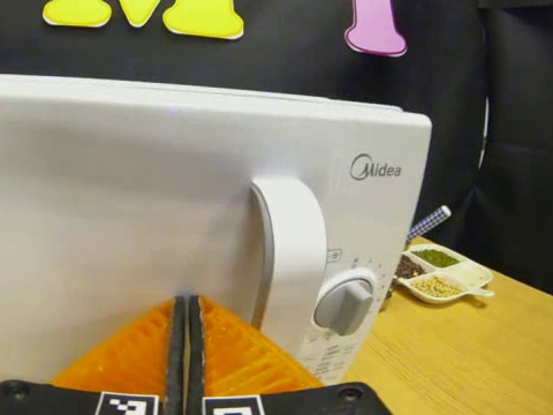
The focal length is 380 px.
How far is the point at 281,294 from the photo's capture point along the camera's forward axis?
131mm

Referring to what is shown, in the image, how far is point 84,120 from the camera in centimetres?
10.3

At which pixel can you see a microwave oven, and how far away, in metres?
[23, 224], 0.109 metres

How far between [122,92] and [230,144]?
0.140 feet

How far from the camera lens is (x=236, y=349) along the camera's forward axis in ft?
0.374

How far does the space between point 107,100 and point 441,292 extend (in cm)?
43.4

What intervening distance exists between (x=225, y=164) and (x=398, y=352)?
11.75 inches

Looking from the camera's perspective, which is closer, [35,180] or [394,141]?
[35,180]

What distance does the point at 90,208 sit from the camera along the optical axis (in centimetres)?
11.6

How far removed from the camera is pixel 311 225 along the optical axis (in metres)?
0.131

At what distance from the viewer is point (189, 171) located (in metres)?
0.125

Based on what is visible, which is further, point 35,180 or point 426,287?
point 426,287

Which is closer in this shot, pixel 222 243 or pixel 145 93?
pixel 145 93

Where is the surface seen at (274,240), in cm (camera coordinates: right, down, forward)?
(0.0, 1.3, 12.4)

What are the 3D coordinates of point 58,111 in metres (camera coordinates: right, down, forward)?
(-0.069, -0.033, 0.099)

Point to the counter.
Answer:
(508, 361)

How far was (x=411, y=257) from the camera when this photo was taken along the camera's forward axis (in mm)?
499

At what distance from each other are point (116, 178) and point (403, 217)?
13.1 centimetres

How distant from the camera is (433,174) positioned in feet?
2.561
